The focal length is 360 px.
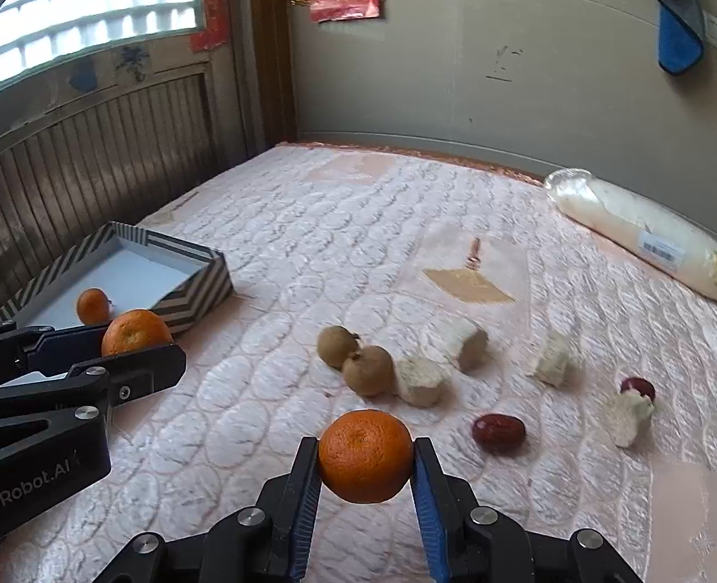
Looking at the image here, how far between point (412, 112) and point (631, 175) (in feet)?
1.585

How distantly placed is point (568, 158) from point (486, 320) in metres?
0.589

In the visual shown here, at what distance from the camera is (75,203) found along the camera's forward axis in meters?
0.410

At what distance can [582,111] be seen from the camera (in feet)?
1.781

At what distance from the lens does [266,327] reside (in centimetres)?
23.7

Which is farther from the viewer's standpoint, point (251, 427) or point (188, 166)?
point (188, 166)

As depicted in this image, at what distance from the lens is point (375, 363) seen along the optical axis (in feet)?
0.601

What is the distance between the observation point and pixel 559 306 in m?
0.253

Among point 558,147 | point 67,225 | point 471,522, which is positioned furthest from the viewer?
point 558,147

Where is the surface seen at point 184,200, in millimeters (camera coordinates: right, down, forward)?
(-248, -141, 463)

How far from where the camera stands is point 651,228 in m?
0.294

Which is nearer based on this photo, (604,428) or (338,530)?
(338,530)

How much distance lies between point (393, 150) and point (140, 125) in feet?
1.466

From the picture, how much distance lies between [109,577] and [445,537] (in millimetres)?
76

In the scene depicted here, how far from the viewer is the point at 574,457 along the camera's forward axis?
6.02 inches

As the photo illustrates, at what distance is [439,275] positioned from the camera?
0.284m

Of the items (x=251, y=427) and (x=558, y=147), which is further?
(x=558, y=147)

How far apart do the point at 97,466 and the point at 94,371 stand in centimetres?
3.9

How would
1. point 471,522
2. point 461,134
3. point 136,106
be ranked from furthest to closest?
1. point 461,134
2. point 136,106
3. point 471,522

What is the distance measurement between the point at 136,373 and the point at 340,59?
2.663 feet

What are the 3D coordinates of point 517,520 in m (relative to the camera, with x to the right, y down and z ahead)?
(0.076, 0.103, 0.128)

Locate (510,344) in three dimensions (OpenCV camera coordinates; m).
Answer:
(0.103, 0.033, 0.222)

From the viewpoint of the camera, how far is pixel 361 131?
776 millimetres
